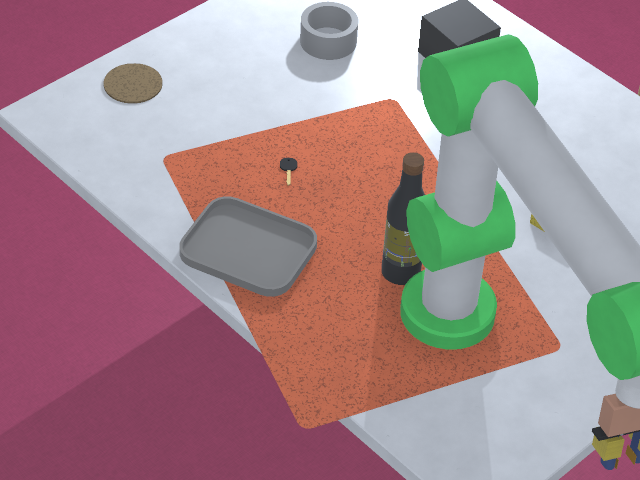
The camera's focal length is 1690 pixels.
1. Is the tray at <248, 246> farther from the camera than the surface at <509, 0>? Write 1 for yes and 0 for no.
0
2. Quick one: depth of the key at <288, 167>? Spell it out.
two hundred sixty-nine centimetres
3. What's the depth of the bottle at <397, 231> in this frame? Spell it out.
two hundred forty-five centimetres
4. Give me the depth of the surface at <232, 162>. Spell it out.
two hundred seventy centimetres
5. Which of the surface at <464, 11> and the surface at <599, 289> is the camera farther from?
the surface at <464, 11>
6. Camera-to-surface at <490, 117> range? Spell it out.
two hundred eleven centimetres
